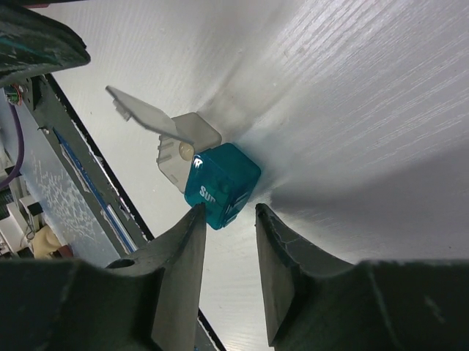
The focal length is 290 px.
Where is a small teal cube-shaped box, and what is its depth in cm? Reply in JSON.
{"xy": [223, 175], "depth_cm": 13.1}
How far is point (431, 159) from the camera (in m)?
0.09
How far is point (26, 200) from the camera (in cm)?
72.3
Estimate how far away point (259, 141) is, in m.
0.14
